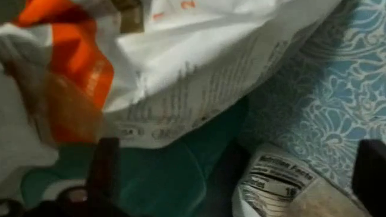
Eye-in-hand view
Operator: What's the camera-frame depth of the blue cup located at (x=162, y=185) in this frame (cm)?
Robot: 22.6 cm.
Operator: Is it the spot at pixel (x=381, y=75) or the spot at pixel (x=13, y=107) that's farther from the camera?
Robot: The spot at pixel (x=381, y=75).
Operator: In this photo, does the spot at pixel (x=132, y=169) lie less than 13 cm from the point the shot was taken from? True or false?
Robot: False.
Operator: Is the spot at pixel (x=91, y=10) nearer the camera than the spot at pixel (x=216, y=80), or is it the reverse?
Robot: The spot at pixel (x=91, y=10).
